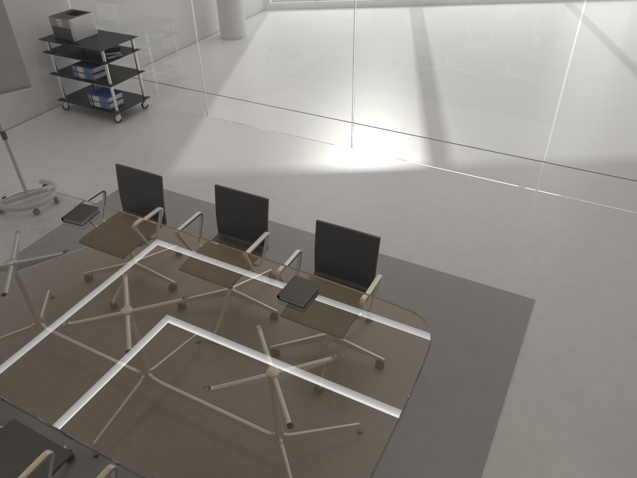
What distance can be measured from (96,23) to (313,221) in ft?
13.0

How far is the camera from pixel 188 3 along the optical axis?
19.0 ft

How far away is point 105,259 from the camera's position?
10.6 feet

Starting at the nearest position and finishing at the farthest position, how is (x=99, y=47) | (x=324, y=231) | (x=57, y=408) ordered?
(x=57, y=408), (x=324, y=231), (x=99, y=47)

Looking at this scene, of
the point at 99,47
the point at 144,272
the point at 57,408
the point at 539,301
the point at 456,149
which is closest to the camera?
the point at 57,408

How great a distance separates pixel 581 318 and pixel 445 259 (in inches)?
41.4

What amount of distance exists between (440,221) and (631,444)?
7.37 ft

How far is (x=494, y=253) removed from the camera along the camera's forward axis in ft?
14.4

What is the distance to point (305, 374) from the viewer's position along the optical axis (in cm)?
254

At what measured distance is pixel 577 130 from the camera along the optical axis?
4644 mm

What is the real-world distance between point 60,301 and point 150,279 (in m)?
0.48

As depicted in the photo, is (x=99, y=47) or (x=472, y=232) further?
(x=99, y=47)

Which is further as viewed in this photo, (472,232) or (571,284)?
(472,232)

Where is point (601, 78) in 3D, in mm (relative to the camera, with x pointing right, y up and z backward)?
(2231, 1261, -4343)

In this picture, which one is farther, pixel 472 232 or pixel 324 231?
pixel 472 232

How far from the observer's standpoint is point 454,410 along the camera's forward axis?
126 inches

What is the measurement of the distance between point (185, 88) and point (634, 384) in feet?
17.6

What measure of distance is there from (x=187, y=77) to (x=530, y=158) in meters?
3.86

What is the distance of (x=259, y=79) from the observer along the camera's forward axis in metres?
5.89

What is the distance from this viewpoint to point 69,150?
19.3 ft

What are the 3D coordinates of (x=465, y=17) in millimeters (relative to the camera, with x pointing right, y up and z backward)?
(1219, 1837, -4570)

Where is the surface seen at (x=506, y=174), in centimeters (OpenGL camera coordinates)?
(176, 60, -516)

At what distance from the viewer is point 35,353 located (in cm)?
267
